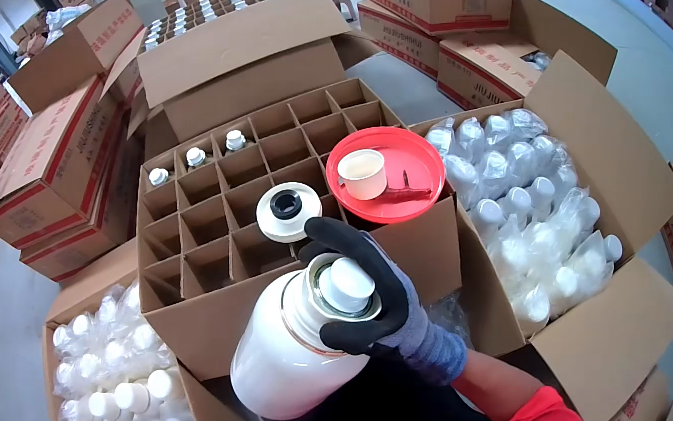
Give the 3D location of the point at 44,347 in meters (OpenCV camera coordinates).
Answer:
(-0.973, 0.458, 0.616)

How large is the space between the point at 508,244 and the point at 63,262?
1.568 metres

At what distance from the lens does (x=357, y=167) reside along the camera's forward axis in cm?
56.8

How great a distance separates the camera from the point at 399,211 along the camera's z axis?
1.889ft

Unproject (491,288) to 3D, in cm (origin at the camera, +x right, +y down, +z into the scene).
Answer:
(37.8, 17.3, 65.7)

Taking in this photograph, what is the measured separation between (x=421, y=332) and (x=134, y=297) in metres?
0.754

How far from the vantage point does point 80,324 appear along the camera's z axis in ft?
2.134

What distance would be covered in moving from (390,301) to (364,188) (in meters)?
0.355

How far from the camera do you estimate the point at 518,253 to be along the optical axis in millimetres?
639

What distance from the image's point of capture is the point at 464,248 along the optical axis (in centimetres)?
74.1

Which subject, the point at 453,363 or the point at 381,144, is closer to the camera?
the point at 453,363

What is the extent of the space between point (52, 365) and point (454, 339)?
44.23 inches

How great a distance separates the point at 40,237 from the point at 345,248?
1250 mm

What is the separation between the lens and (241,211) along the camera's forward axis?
0.675 m

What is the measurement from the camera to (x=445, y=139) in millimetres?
866

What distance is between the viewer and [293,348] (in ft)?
0.840

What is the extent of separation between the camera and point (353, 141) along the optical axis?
63.5 cm

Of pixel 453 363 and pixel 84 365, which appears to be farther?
pixel 84 365

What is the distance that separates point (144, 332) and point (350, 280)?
675 millimetres

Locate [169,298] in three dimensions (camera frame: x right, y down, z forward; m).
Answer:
(-0.406, 0.214, 0.656)
